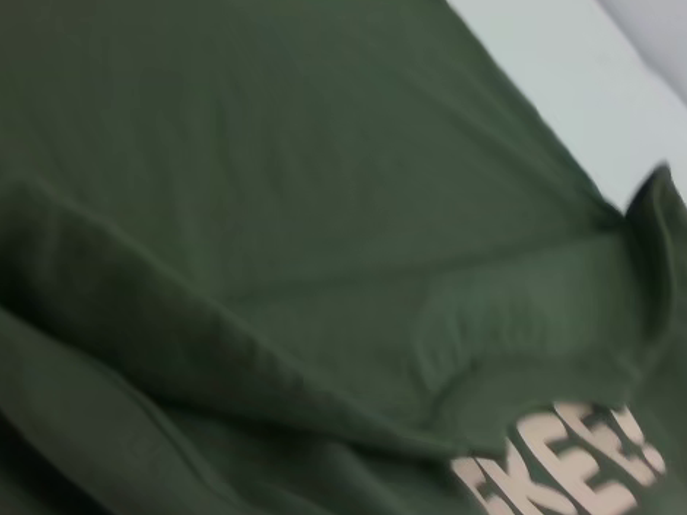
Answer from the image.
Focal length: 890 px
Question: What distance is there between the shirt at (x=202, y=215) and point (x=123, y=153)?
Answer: 3.8 cm.

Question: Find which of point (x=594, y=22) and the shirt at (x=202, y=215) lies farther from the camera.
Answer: Point (x=594, y=22).

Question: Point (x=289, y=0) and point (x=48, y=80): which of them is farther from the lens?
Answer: Point (x=289, y=0).

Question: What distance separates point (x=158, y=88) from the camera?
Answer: 37.2 cm.

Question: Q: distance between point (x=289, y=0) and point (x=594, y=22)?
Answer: 44.1 cm.

